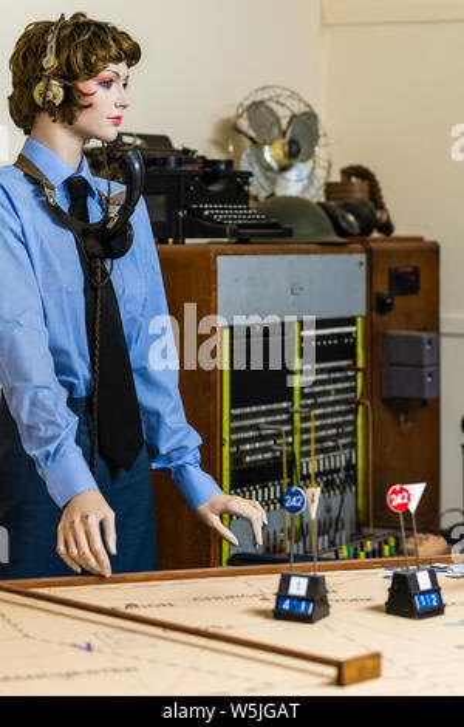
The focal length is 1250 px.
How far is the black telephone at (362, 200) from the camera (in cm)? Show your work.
Edges: (321, 206), (386, 206)
Physical span across the view ≈ 23.7 cm
Span in pixels = 386 − 321 = 65 px
Depth = focal length × physical span ÷ span in pixels = 1250 × 23.7 ÷ 65 = 455.8 cm
